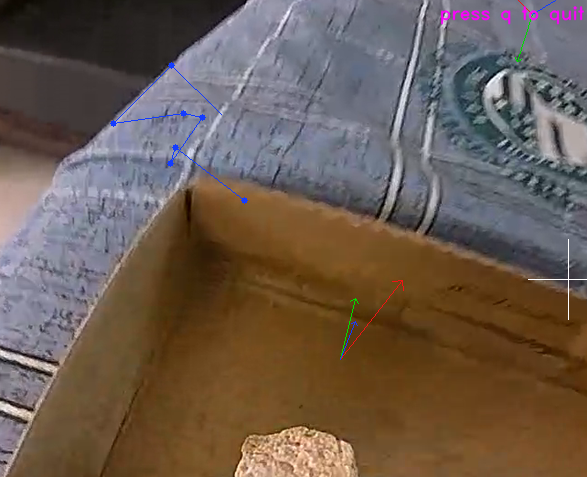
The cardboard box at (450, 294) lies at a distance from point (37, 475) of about 123 millimeters.
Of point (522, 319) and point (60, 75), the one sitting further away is point (60, 75).
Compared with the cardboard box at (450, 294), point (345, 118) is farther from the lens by 76 millimeters.
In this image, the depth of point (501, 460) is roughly 151 millimeters.
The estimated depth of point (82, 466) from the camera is 124 millimeters.
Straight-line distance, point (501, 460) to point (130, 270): 120 millimeters.
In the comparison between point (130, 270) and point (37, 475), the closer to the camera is point (37, 475).
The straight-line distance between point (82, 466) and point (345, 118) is 174 millimeters.
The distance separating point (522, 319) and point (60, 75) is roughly 947 millimeters.
